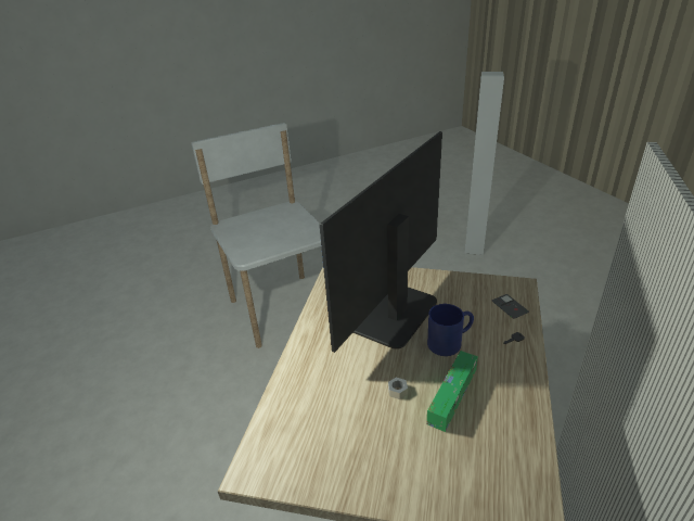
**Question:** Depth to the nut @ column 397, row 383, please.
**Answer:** 1.09 m

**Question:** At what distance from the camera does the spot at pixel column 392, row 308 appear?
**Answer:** 1.24 m

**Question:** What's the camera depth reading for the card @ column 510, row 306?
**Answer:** 1.29 m

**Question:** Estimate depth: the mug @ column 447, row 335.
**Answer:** 1.13 m

